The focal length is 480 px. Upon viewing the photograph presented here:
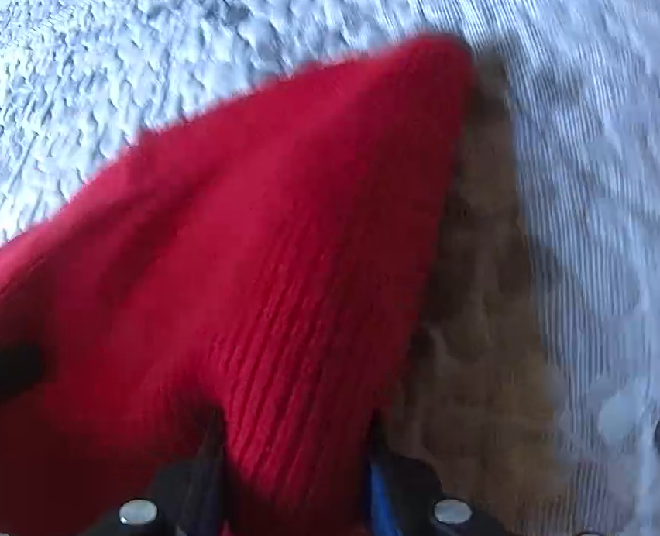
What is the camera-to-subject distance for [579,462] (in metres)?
0.111

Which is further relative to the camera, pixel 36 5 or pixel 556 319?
pixel 36 5

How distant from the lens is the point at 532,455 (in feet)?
0.385

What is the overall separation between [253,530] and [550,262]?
0.370 feet

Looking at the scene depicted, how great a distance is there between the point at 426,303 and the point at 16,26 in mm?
631

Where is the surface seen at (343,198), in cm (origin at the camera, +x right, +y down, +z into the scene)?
(0.3, -1.7, 11.8)

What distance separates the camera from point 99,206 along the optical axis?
0.180m

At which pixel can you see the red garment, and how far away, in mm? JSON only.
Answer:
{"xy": [255, 265], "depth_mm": 113}

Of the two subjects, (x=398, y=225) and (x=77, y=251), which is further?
(x=77, y=251)

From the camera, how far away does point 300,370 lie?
9.8 centimetres

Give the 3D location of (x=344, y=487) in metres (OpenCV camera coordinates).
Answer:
(0.004, 0.047, 0.094)

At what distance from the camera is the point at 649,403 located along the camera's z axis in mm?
109

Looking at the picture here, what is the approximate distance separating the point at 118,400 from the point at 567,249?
0.489 feet

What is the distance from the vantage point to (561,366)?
124mm

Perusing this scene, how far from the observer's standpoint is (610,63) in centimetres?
14.9

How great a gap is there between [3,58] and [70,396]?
52.4 centimetres

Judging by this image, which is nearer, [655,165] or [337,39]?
[655,165]

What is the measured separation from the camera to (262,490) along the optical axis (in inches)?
3.57
